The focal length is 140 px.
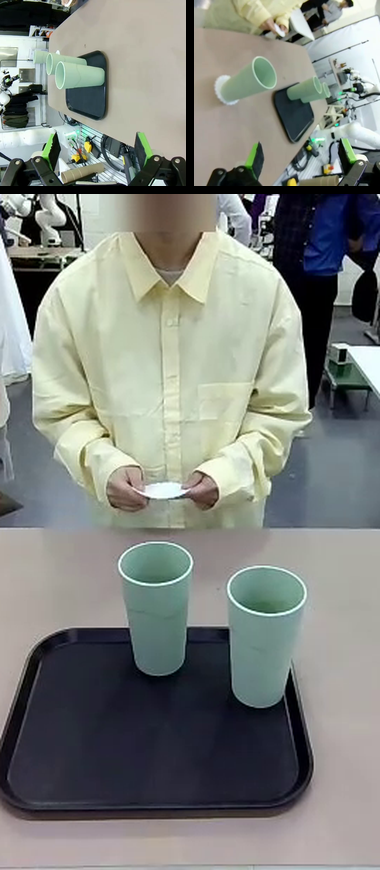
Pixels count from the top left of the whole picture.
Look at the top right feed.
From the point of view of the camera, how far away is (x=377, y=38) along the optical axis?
260.2cm

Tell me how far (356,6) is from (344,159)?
4.54 meters

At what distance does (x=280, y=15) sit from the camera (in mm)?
751

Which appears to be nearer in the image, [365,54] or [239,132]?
[239,132]

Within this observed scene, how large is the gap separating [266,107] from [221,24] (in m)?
0.53

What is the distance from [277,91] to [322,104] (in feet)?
2.00

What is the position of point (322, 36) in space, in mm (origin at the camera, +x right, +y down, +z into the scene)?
(799, -1286, 3004)

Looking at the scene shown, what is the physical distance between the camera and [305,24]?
159.8cm

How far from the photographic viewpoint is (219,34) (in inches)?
17.74

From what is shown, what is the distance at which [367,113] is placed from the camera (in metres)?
2.47

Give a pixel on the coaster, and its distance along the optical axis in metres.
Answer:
(220, 84), 0.401 metres

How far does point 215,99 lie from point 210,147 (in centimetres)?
13.7

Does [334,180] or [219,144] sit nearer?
[219,144]

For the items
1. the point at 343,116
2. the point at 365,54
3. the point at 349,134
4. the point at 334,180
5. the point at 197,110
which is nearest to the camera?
the point at 197,110

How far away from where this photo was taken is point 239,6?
55.0 centimetres

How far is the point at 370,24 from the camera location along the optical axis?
2514 millimetres

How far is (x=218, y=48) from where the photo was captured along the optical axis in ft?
1.42

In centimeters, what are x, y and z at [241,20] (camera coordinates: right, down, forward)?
(-24.3, -39.0, 65.8)
